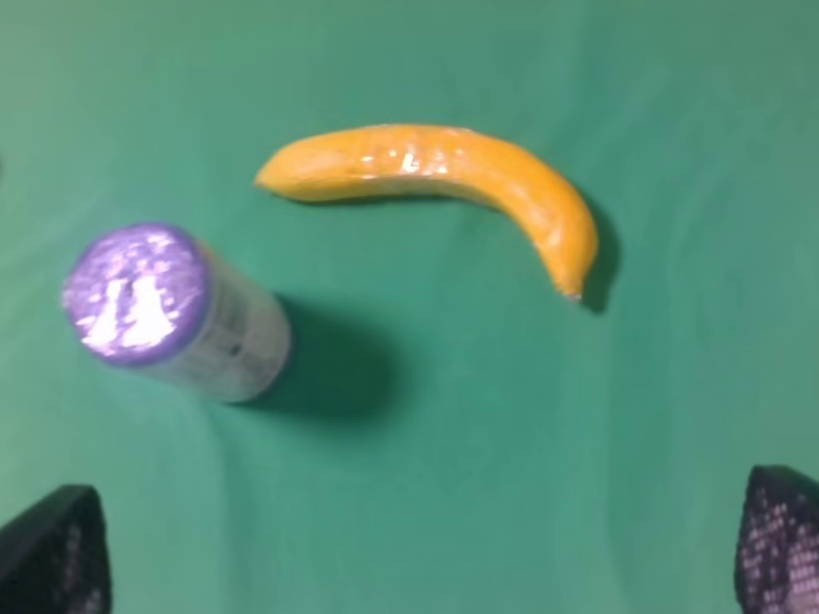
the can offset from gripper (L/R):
9.6 cm to the left.
